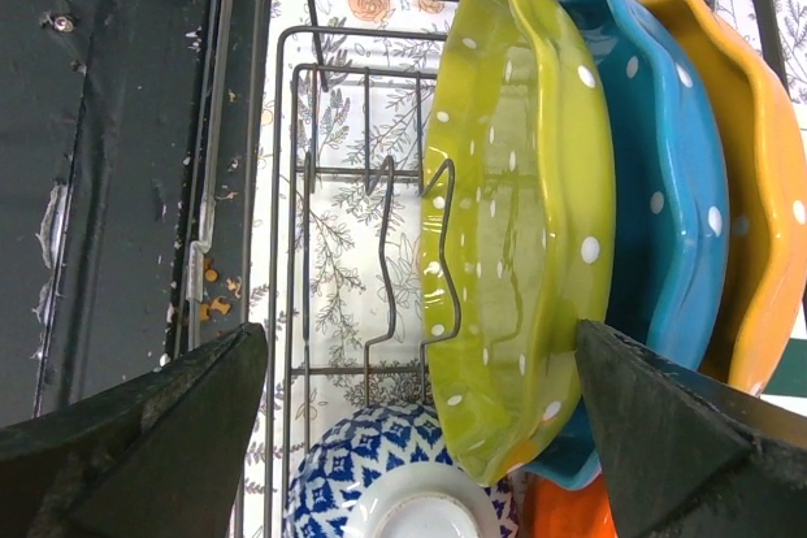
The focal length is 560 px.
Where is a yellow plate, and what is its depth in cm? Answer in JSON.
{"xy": [751, 105], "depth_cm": 15.8}
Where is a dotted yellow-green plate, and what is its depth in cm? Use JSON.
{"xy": [552, 181], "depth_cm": 13.7}
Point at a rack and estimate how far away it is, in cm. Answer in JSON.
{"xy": [387, 174], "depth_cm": 33.8}
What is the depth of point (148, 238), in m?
0.311
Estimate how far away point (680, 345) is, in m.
0.151
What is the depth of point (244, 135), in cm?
33.2
